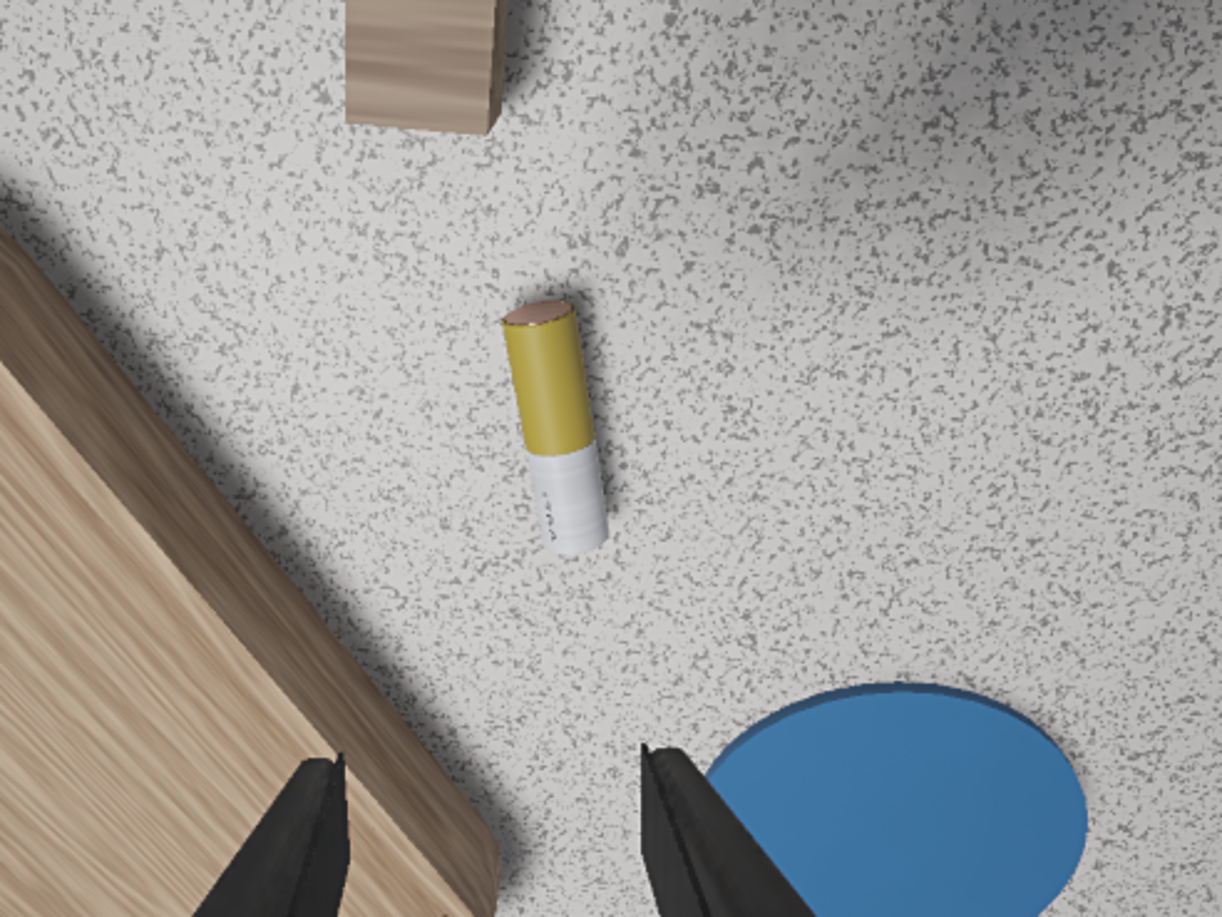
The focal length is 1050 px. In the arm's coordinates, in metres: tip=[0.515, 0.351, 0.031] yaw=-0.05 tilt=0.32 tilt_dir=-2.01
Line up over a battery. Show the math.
Battery: pixel (557, 426)
Spot straight below the gripper: (548, 424)
Gap right in the image ~ 0.002 m
Gap up in the image ~ -0.001 m
Image right, in the arm's axes = (cos(yaw), sin(yaw)) = (cos(-0.05), sin(-0.05)) = (0.999, -0.050)
Image up, in the arm's axes = (-sin(yaw), cos(yaw)) = (0.050, 0.999)
Move = gap right * image right + gap up * image up = 0.002 * (0.999, -0.050) + (-0.001) * (0.050, 0.999) = (0.002, -0.001) m
Target = tip + move = (0.515, 0.351) + (0.002, -0.001) = (0.517, 0.350) m
Distance to move = sqrt(0.002**2 + (-0.001)**2) = 0.002 m
Already lined up (within 0.02 m)? 0.002 < 0.02, so yes
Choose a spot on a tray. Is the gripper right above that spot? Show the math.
Tray: pixel (6, 684)
Spot straight below the gripper: (548, 424)
Gap right in the image ~ -0.137 m
Gap up in the image ~ -0.080 m
Image right, in the arm's axes = (cos(yaw), sin(yaw)) = (cos(-0.05), sin(-0.05)) = (0.999, -0.050)
Image up, in the arm's axes = (-sin(yaw), cos(yaw)) = (0.050, 0.999)
Move = gap right * image right + gap up * image up = -0.137 * (0.999, -0.050) + (-0.080) * (0.050, 0.999) = (-0.141, -0.073) m
Target = tip + move = (0.515, 0.351) + (-0.141, -0.073) = (0.374, 0.278) m
Distance to move = sqrt((-0.141)**2 + (-0.073)**2) = 0.159 m
Lined up (within 0.02 m)? 0.159 >= 0.02, so no
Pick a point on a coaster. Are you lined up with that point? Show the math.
Coaster: pixel (910, 816)
Spot straight below the gripper: (548, 424)
Gap right in the image ~ 0.088 m
Gap up in the image ~ -0.107 m
Image right, in the arm's axes = (cos(yaw), sin(yaw)) = (cos(-0.05), sin(-0.05)) = (0.999, -0.050)
Image up, in the arm's axes = (-sin(yaw), cos(yaw)) = (0.050, 0.999)
Move = gap right * image right + gap up * image up = 0.088 * (0.999, -0.050) + (-0.107) * (0.050, 0.999) = (0.083, -0.111) m
Target = tip + move = (0.515, 0.351) + (0.083, -0.111) = (0.598, 0.240) m
Distance to move = sqrt(0.083**2 + (-0.111)**2) = 0.139 m
Lined up (within 0.02 m)? 0.139 >= 0.02, so no
